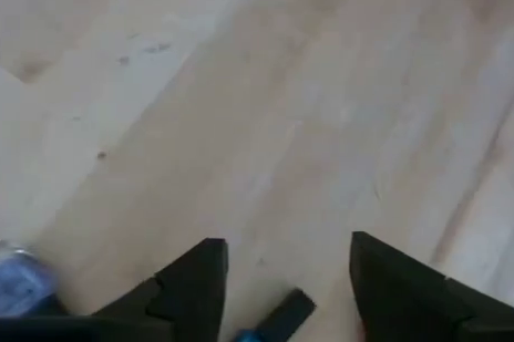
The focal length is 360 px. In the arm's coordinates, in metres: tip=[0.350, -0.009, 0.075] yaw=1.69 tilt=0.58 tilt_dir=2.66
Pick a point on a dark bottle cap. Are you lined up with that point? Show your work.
Dark bottle cap: pixel (276, 329)
Going straight down, the gripper lands at: (218, 236)
Offset right in the picture ≈ 0.028 m
Offset up in the picture ≈ -0.048 m
Picture right, in the arm's axes = (cos(yaw), sin(yaw)) = (cos(1.69), sin(1.69)) = (-0.119, 0.993)
Picture up, in the arm's axes = (-sin(yaw), cos(yaw)) = (-0.993, -0.119)
Move = offset right · picture right + offset up · picture up = 0.028 · (-0.119, 0.993) + (-0.048) · (-0.993, -0.119) = (0.044, 0.034) m
Goal = tip + move = (0.350, -0.009) + (0.044, 0.034) = (0.394, 0.025) m
Distance to move = √(0.044² + 0.034²) = 0.056 m
Lined up (within 0.02 m)? 0.056 ≥ 0.02, so no
